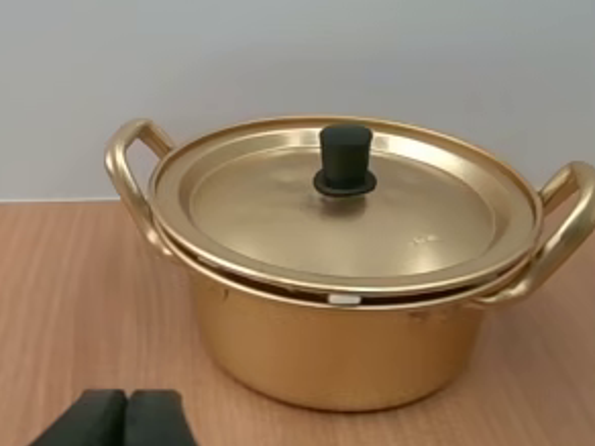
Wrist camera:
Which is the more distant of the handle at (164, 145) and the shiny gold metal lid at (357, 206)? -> handle
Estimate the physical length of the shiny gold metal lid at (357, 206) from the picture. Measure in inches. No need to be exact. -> 6
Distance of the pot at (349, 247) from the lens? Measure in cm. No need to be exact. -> 31
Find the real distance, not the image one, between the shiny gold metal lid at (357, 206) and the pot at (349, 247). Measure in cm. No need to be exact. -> 3
